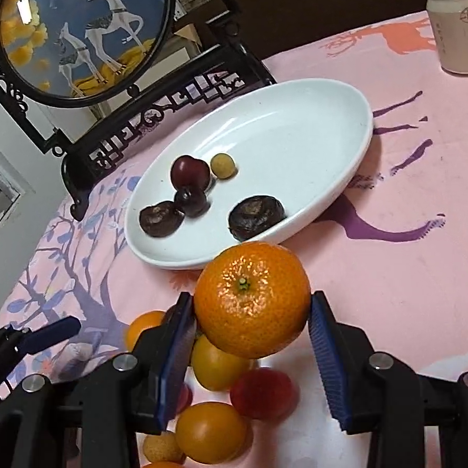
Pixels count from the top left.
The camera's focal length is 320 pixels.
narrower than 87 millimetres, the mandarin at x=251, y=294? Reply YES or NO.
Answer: YES
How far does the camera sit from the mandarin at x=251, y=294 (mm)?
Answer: 106 millimetres
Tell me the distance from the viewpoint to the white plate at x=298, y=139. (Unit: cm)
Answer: 31.2 centimetres
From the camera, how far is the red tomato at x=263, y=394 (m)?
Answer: 0.144 metres
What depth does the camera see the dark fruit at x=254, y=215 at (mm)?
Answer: 226 millimetres
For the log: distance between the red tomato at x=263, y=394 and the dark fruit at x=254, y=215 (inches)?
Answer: 4.8 inches
